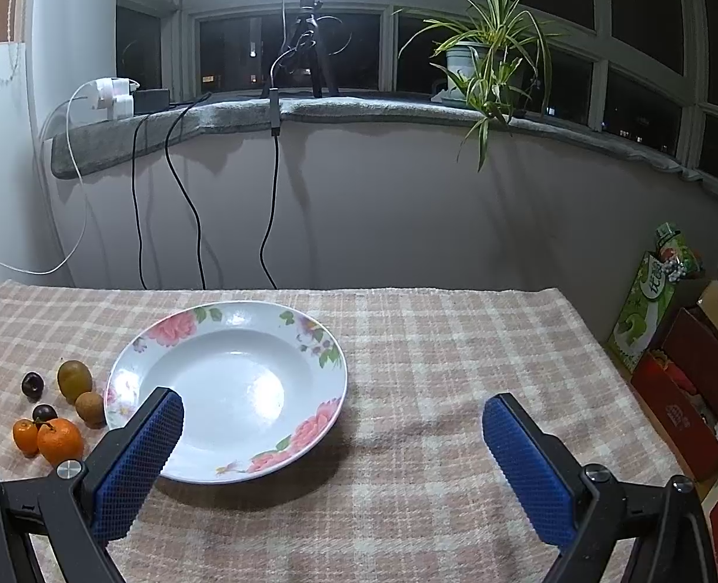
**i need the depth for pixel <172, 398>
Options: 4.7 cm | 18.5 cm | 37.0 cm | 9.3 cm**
9.3 cm

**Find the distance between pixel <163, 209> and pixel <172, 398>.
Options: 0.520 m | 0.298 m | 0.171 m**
0.520 m

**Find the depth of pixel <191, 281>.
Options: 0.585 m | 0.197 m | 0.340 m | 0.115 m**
0.585 m

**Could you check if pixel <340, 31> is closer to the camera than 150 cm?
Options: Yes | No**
Yes

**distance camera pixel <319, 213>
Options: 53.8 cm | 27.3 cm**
53.8 cm

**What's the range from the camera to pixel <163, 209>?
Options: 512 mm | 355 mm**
512 mm

